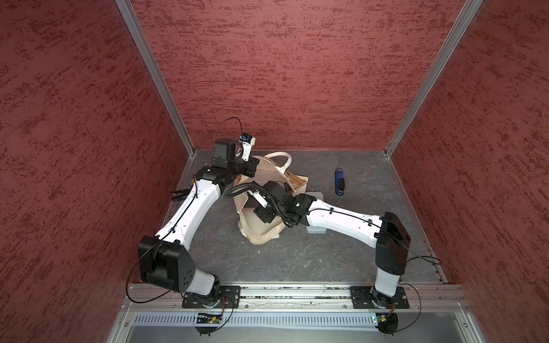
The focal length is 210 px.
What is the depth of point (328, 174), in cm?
112.3
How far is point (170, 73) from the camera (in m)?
0.912
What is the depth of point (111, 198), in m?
0.683
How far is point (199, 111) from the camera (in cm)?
105.9
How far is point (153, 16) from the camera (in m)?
0.752
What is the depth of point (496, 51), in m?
0.651
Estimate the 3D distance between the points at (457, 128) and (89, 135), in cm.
125.3
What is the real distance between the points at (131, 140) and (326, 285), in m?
0.912
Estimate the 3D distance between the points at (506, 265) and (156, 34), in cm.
142.0
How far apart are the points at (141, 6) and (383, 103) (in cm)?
106.8
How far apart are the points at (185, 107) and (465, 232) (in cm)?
131.1
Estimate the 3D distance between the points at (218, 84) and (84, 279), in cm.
83.2
